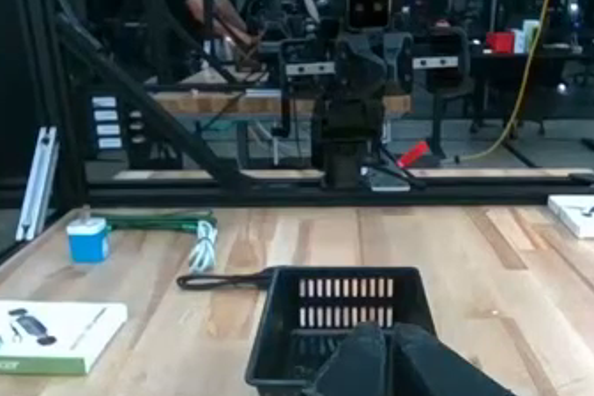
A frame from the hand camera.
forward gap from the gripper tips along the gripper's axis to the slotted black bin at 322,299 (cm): 31.8
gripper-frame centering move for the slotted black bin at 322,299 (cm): left 2.7, down 13.8
